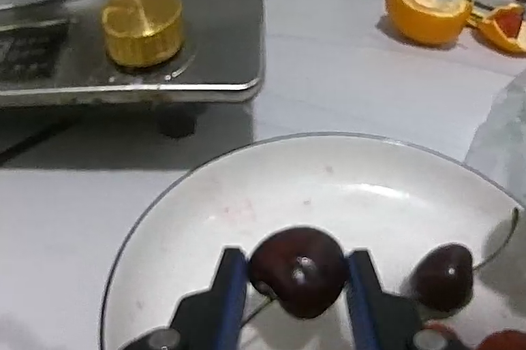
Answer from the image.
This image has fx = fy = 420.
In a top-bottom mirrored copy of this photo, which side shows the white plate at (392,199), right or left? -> right
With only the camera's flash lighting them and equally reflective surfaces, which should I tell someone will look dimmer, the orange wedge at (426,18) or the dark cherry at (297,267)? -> the orange wedge
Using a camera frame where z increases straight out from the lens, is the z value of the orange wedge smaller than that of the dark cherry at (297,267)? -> no
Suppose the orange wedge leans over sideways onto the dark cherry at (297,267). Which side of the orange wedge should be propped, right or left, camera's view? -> left
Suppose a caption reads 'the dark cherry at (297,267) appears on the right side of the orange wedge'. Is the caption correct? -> no
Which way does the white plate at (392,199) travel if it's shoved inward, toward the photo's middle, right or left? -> left
